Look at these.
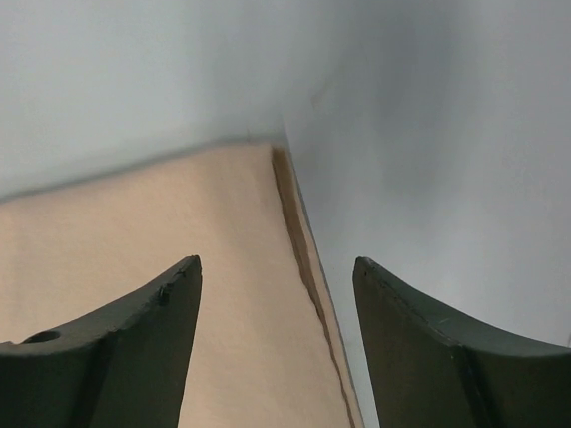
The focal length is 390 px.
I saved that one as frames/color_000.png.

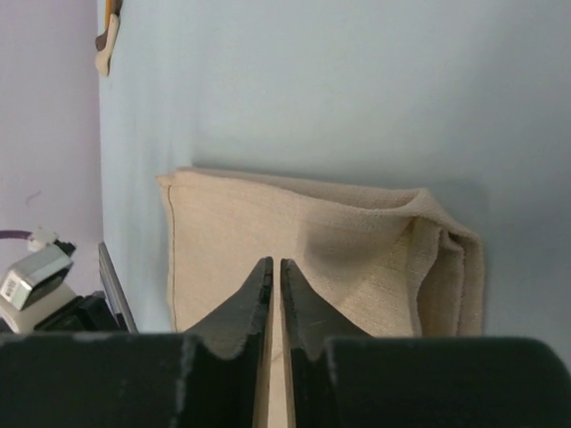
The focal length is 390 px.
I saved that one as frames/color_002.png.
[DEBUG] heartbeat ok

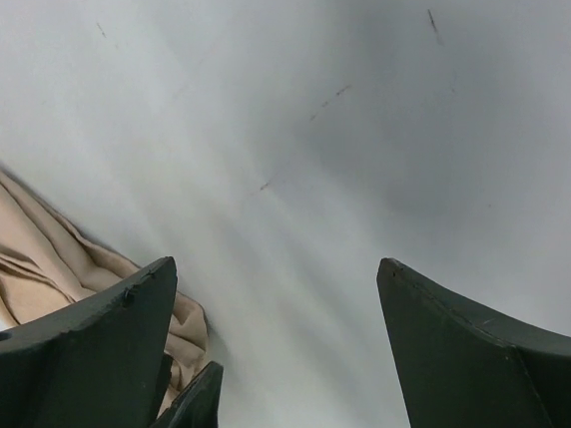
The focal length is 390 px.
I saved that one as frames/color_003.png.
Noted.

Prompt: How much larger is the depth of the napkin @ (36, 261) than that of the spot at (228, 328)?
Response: It's 5.5 centimeters deeper.

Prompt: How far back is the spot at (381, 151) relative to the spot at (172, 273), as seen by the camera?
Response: Close to 2.5 centimeters.

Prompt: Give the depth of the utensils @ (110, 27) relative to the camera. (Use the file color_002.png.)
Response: About 49.7 centimeters.

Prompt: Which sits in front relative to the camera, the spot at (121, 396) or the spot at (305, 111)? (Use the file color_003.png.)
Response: Looks like the spot at (121, 396).

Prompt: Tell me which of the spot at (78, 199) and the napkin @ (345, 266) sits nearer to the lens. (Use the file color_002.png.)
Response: That would be the napkin @ (345, 266).

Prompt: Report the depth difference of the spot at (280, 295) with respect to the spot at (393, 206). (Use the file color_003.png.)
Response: Something like 5.3 centimeters.

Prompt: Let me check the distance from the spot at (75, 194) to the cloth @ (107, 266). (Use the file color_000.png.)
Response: roughly 5.6 centimeters

